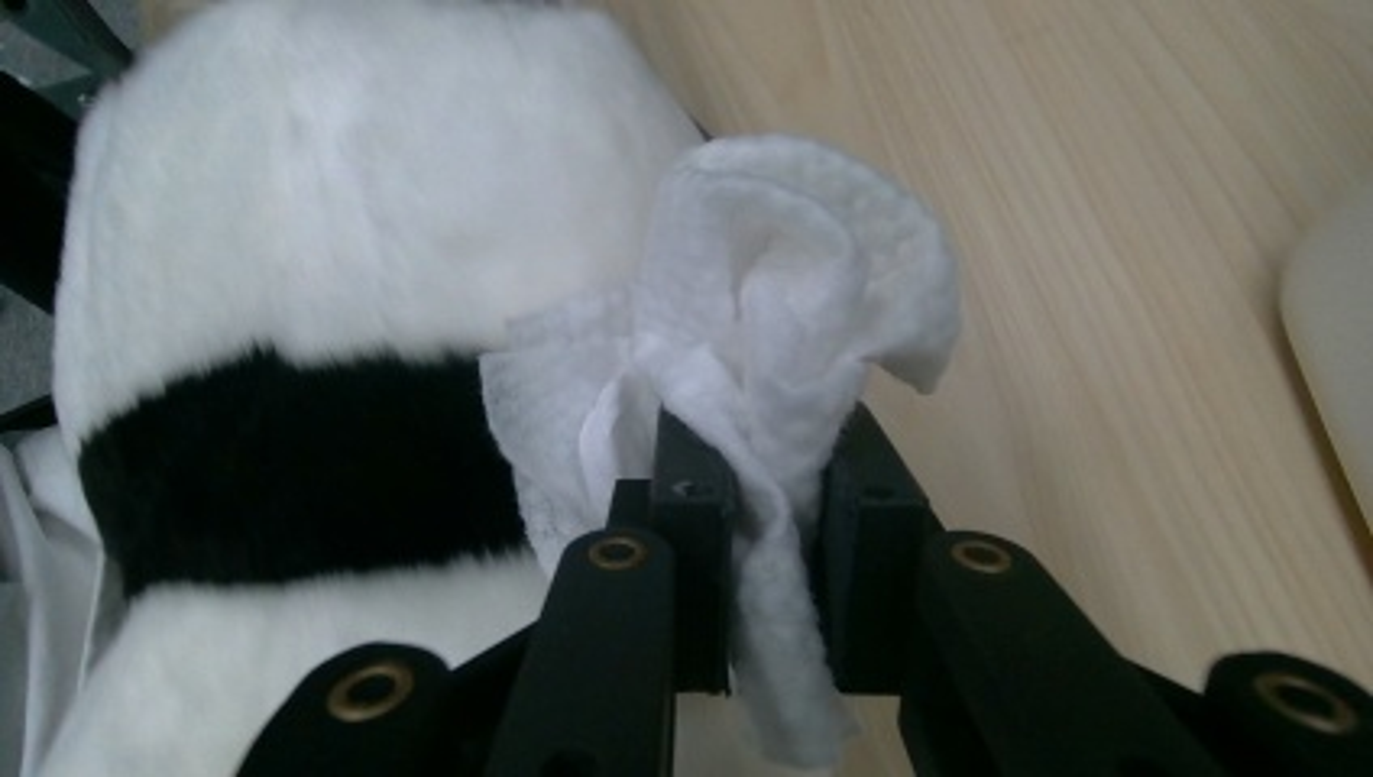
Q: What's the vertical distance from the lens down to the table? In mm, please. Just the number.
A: 204
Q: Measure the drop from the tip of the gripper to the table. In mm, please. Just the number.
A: 95
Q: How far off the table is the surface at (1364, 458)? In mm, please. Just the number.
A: 18
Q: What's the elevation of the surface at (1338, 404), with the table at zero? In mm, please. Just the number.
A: 17
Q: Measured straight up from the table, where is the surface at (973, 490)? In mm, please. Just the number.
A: 0
